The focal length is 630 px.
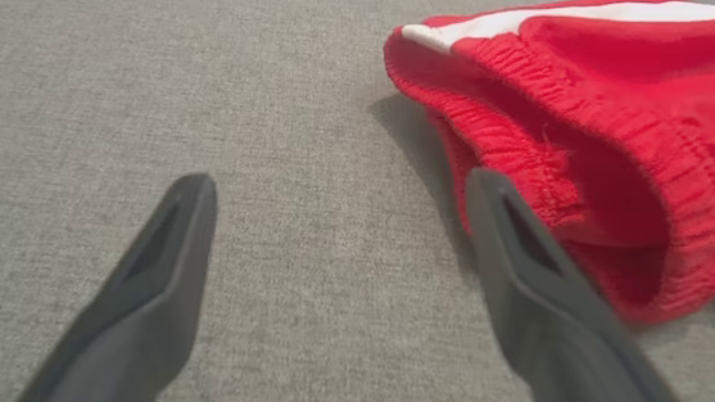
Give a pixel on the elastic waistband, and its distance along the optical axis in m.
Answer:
[634,156], 0.166 m

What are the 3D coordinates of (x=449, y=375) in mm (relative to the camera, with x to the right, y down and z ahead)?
(25, 46, 172)

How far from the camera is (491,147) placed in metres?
0.192

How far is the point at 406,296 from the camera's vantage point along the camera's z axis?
0.186 metres

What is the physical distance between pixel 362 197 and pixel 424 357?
5.7cm

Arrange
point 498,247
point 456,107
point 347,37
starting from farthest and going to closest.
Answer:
point 347,37, point 456,107, point 498,247

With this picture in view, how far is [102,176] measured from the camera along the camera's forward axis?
20.0cm

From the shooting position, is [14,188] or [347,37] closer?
[14,188]

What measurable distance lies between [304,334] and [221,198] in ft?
0.176

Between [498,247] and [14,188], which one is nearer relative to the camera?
[498,247]

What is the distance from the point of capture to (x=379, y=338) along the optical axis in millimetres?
176

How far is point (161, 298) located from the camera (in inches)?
3.12

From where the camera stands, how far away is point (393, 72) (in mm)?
219

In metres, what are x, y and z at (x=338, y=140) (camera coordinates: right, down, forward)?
(-0.007, -0.022, 0.225)

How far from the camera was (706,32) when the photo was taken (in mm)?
228

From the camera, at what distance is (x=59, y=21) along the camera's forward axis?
0.257 metres

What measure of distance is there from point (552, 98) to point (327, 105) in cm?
8.7

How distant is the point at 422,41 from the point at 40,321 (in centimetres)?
14.2
